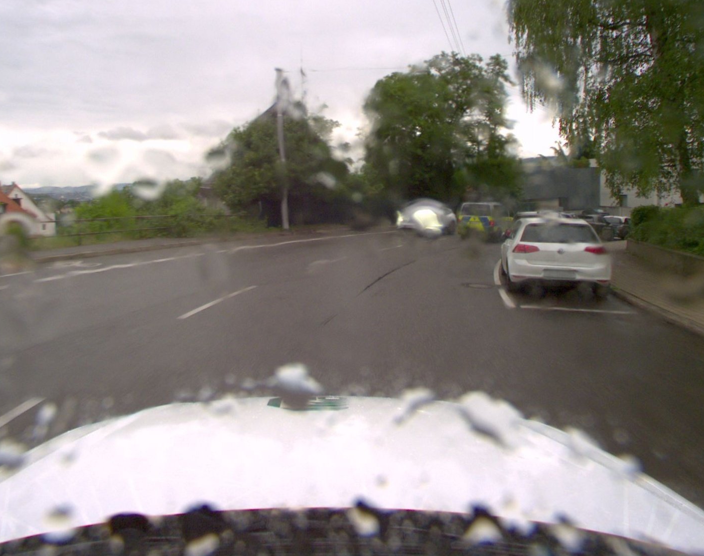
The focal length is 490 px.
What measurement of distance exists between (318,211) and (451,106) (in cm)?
1867

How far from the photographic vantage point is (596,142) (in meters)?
17.6

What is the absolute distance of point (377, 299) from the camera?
8672 mm

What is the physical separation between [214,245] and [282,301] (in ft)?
34.7

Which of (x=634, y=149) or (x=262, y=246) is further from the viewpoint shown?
(x=262, y=246)

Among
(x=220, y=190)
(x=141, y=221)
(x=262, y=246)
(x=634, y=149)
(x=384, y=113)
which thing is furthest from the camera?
(x=384, y=113)

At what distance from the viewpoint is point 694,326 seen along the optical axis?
6.99m

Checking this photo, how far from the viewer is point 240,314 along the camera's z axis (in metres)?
7.04

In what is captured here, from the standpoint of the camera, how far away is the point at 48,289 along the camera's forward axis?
8412 mm

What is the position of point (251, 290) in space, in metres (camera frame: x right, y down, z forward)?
(-1.91, 0.21, 9.04)

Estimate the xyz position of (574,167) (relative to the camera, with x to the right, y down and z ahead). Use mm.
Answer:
(24292, -12268, 55758)

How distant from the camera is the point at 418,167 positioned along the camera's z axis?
39.7 m

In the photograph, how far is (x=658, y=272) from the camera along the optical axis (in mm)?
11809

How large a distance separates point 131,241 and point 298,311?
11359 millimetres

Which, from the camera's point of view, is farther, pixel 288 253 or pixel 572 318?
pixel 288 253

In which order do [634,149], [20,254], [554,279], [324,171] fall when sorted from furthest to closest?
1. [324,171]
2. [634,149]
3. [20,254]
4. [554,279]

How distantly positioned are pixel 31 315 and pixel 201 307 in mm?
2345

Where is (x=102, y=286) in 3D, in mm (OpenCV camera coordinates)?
(-4723, 169, 8808)

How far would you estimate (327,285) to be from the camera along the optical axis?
9.86m

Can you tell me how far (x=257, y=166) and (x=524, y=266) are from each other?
60.7 feet

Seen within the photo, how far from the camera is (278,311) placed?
746 cm

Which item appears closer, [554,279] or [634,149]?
[554,279]

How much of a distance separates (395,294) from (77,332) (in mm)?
5331
